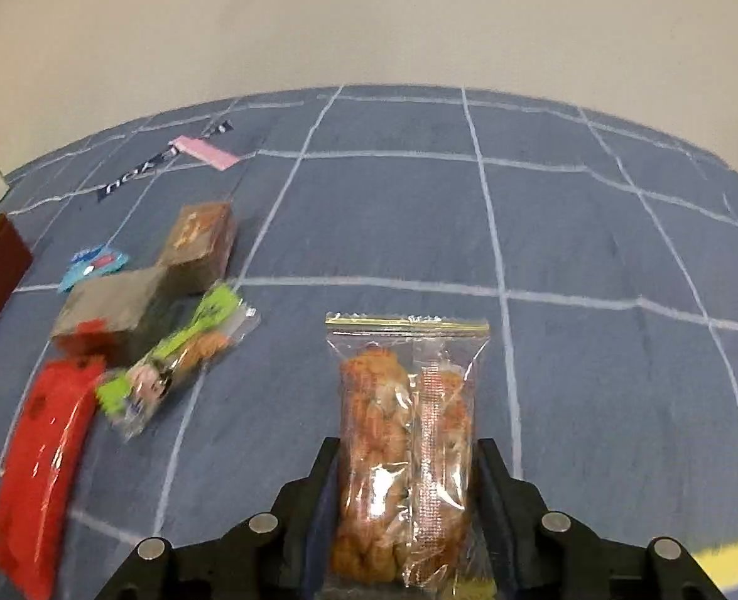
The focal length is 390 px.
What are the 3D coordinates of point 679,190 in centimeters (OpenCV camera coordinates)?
(25.3, -10.3, 23.7)

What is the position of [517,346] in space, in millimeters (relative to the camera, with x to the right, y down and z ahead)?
(60, 18, 148)

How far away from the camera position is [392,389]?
11.4 cm

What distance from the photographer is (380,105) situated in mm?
324

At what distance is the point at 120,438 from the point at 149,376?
33mm

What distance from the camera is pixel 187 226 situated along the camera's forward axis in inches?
7.19

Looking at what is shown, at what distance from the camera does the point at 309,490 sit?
86 mm

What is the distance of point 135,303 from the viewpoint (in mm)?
144

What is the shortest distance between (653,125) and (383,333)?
0.43 metres

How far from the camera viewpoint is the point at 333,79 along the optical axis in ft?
1.22

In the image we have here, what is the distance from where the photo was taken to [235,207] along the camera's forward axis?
228mm

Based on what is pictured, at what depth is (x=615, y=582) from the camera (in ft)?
0.17

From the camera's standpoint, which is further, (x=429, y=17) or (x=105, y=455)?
(x=429, y=17)

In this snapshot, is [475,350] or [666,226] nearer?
[475,350]

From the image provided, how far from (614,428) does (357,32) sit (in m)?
0.41

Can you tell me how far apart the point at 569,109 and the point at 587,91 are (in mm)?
37

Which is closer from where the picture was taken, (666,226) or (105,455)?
(105,455)

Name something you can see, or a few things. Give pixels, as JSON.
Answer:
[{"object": "yellow note", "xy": [725, 561]}]
